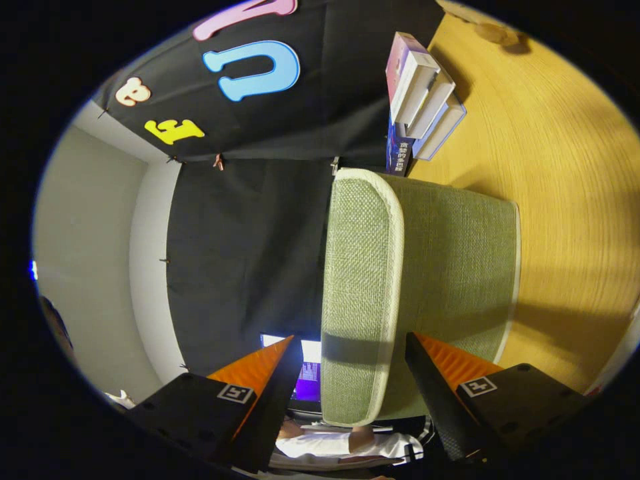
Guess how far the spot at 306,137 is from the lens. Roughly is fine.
95 centimeters.

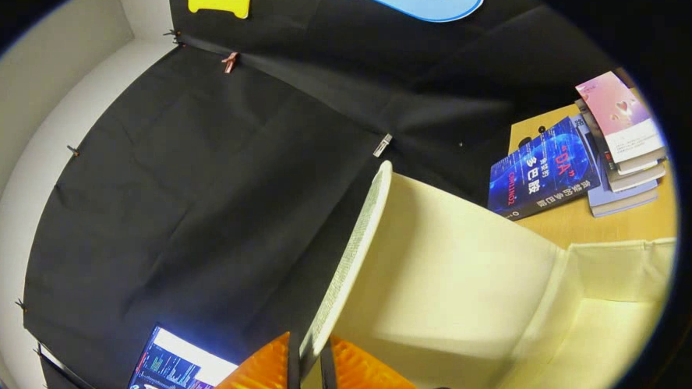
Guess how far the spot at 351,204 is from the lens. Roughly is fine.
84 centimeters.

